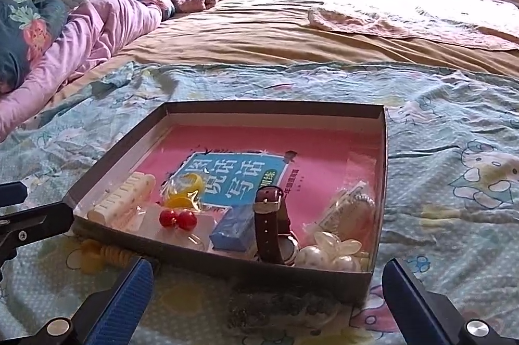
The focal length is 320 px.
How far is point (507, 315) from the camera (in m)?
0.161
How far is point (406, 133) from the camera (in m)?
0.346
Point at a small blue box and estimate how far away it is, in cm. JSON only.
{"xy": [233, 235], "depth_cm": 23.0}
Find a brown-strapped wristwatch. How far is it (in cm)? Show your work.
Pixel: (277, 244)
Opposite edges: (271, 186), (279, 263)
Apparent span = √((279 - 271)² + (263 - 186)²) = 77 px
Physical span ≈ 5.1 cm
Depth = focal length · physical span / apparent span = 320 · 5.1 / 77 = 21.2 cm
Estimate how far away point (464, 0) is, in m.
1.053
